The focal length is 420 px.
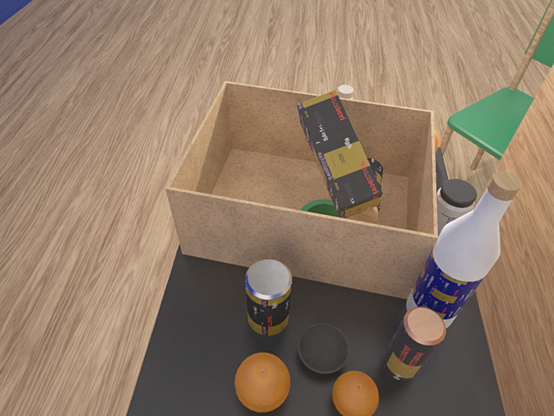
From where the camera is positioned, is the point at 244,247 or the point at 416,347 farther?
the point at 244,247

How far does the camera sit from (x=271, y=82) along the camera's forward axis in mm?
2596

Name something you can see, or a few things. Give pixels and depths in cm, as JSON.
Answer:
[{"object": "can", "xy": [414, 342], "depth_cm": 53.0}, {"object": "box", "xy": [338, 154], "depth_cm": 66.8}, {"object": "bottle", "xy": [464, 252], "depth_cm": 53.2}]

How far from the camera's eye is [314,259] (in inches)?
26.97

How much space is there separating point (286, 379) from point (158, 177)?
163.3cm

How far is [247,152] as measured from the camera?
94.3 centimetres

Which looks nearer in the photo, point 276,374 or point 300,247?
point 276,374

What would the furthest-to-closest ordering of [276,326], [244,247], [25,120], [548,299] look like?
[25,120]
[548,299]
[244,247]
[276,326]

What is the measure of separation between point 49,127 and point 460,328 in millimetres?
2295

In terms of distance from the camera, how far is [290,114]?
84.6 centimetres

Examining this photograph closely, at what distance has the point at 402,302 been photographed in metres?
0.706

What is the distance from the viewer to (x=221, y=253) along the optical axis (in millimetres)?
733

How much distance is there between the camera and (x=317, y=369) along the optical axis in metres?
0.616

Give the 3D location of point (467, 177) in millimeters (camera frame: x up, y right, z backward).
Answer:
(152, 939, -2078)

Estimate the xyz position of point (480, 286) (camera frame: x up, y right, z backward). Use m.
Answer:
(-0.192, 0.503, -1.042)

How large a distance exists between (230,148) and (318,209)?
0.893 feet

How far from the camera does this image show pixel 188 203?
64.9cm

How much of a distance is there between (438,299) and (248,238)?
300mm
